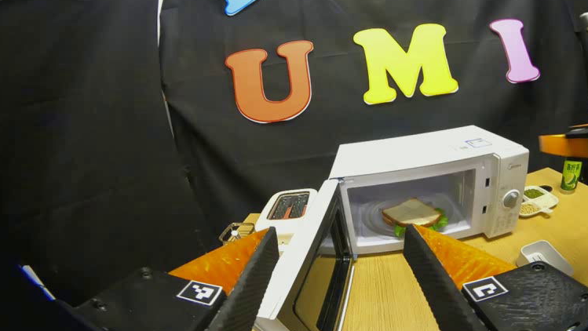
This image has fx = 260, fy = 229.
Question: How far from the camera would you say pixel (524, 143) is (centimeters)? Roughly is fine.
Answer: Somewhere near 64 cm.

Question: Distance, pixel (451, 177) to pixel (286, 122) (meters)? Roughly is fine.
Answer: Estimated: 0.53 m.

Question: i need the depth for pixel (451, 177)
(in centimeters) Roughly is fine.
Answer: Estimated at 53 cm.

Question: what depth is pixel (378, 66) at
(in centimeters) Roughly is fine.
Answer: Close to 70 cm.

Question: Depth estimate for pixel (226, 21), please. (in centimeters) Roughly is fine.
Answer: Around 73 cm.

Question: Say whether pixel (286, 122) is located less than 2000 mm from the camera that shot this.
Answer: Yes.

